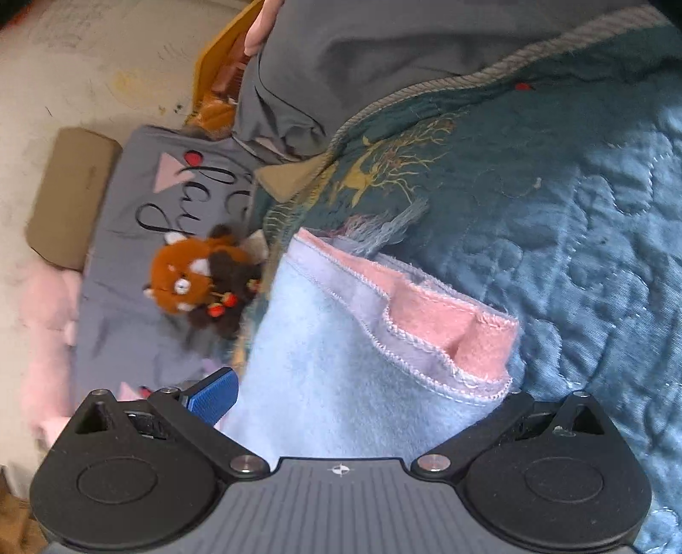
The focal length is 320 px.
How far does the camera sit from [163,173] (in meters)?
0.629

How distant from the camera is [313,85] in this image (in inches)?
12.24

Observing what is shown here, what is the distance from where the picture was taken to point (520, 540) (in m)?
0.034

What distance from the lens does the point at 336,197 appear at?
360 mm

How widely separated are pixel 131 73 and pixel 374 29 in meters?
0.963

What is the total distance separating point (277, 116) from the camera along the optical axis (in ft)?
1.399

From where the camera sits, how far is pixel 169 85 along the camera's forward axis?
70.6 cm

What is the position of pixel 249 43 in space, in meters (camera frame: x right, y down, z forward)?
(-0.135, -0.366, 0.335)

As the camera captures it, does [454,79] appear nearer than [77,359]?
Yes

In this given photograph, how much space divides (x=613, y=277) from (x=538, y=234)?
44 millimetres

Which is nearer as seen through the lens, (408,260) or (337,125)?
(408,260)

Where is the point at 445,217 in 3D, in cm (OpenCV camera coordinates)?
(6.3, -4.9, 18.6)

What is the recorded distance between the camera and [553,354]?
107 mm

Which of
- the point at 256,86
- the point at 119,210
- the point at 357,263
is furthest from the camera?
the point at 119,210

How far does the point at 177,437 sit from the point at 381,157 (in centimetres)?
29.2

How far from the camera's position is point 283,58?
0.278 metres

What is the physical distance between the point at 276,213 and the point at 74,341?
2.277ft
